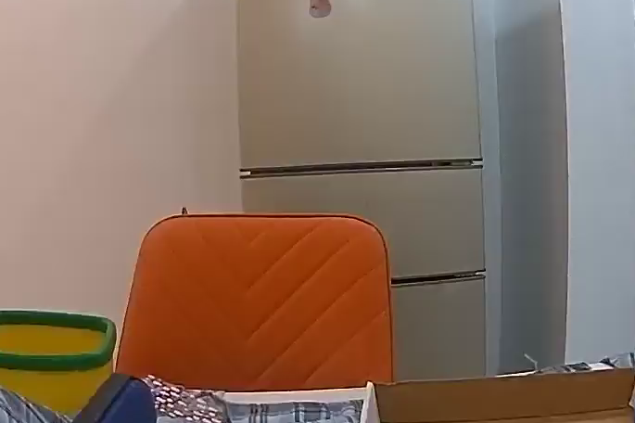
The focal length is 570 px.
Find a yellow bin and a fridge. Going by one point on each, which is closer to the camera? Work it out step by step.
Yellow bin: pixel (50, 358), depth ≈ 38.9 cm
Fridge: pixel (359, 115), depth ≈ 117.2 cm
Comparison: 38.9 < 117.2
Closer to the camera: yellow bin
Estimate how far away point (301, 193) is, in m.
1.161
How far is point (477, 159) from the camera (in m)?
1.227
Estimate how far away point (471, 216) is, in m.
1.233
